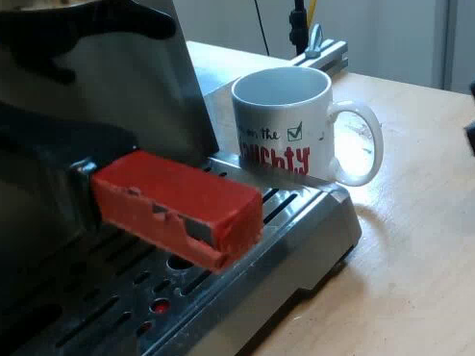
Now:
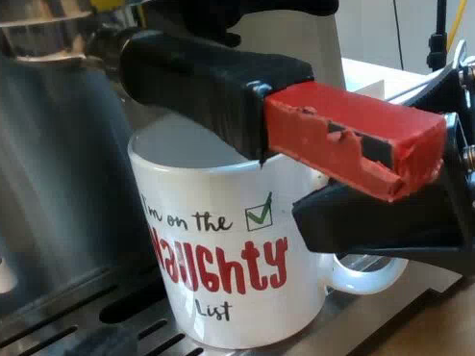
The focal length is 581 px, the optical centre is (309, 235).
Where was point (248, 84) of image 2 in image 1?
[72, 165]
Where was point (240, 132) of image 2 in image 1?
[72, 208]
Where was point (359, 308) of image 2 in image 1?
[232, 319]
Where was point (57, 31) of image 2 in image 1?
out of view
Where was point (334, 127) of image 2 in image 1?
[158, 208]
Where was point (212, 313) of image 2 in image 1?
hidden
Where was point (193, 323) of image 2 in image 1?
out of view
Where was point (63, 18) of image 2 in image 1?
out of view
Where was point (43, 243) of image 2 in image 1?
out of view
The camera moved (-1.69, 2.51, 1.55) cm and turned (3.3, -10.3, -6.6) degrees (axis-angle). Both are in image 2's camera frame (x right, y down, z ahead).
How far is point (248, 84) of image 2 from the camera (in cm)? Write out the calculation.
In image 1: (72, 165)
Lens distortion: small
Without the rotation = (72, 165) rotated by (-3.3, 10.3, 6.6) degrees = (195, 182)
Parallax in y = 182 - 84 = 98 px
Pixels from centre = 182 - 235 = -53 px
Depth = (focal length * move down - pixels from centre * move ahead) / parallax = (581 * 2.51 - (-53) * 1.55) / 98 = (1458.31 - (-82.15)) / 98 = 1540.46 / 98 = 15.7 cm
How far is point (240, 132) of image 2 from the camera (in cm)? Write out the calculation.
In image 1: (72, 208)
Lens distortion: small
Without the rotation = (72, 208) rotated by (-3.3, 10.3, 6.6) degrees = (189, 222)
Parallax in y = 222 - 132 = 90 px
Pixels from centre = 222 - 235 = -13 px
Depth = (focal length * move down - pixels from centre * move ahead) / parallax = (581 * 2.51 - (-13) * 1.55) / 90 = (1458.31 - (-20.15)) / 90 = 1478.46 / 90 = 16.4 cm
